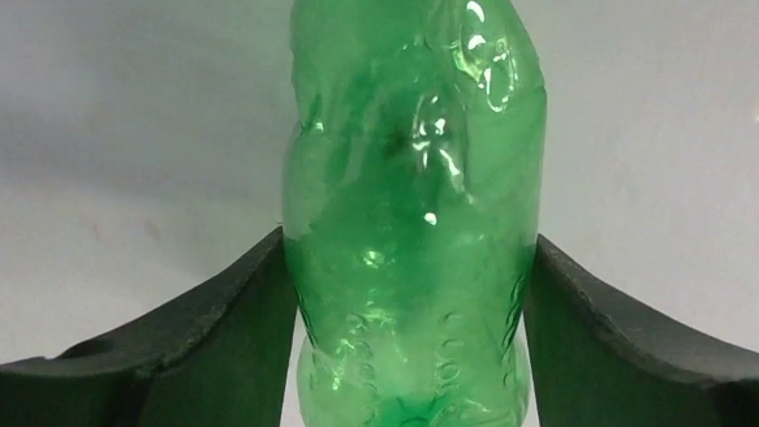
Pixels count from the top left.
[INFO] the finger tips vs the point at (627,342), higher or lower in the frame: higher
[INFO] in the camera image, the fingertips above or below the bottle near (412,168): below
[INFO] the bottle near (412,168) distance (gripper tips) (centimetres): 5
